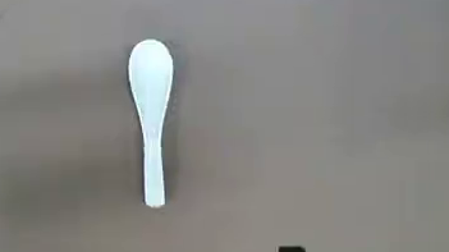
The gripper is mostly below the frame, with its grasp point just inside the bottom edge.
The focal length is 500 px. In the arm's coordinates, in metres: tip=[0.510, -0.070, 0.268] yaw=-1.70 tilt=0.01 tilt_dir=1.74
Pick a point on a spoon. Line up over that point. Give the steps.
Spoon: at (150, 62)
Spot straight below the gripper: (158, 108)
Offset right in the image ≈ -0.006 m
Offset up in the image ≈ 0.038 m
Image right, in the arm's axes = (cos(yaw), sin(yaw)) = (cos(-1.70), sin(-1.70)) = (-0.129, -0.992)
Image up, in the arm's axes = (-sin(yaw), cos(yaw)) = (0.992, -0.129)
Move = offset right × image right + offset up × image up = -0.006 × (-0.129, -0.992) + 0.038 × (0.992, -0.129) = (0.038, 0.001) m
New position = tip + move = (0.510, -0.070) + (0.038, 0.001) = (0.548, -0.069) m
Length of the move = √(0.038² + 0.001²) = 0.038 m
Lined up before the move (within 0.02 m)? 0.038 ≥ 0.02, so no
